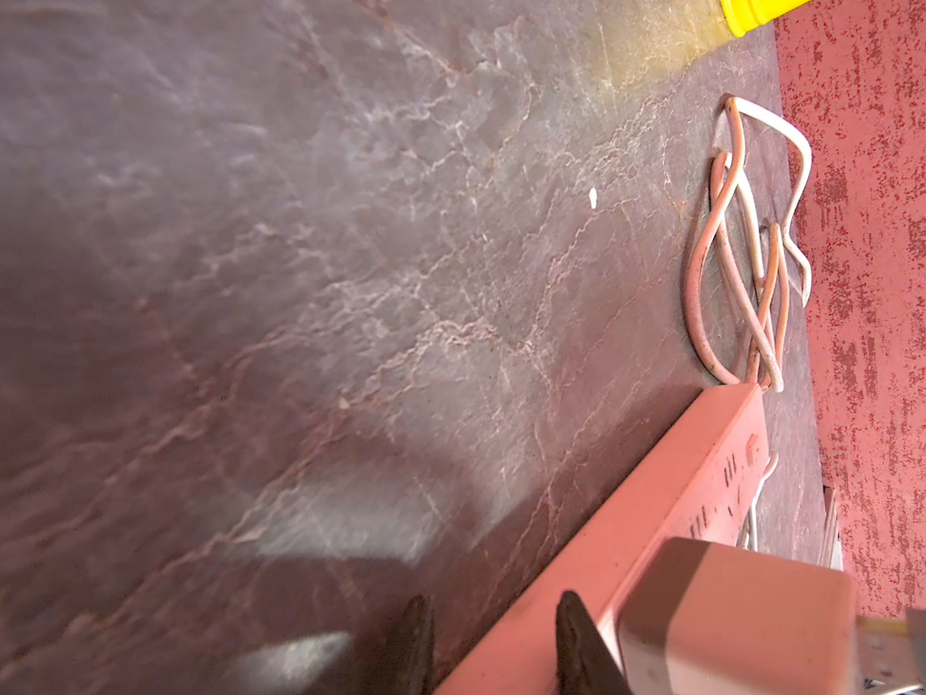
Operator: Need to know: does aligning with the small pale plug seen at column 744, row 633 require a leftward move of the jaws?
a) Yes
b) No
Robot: b
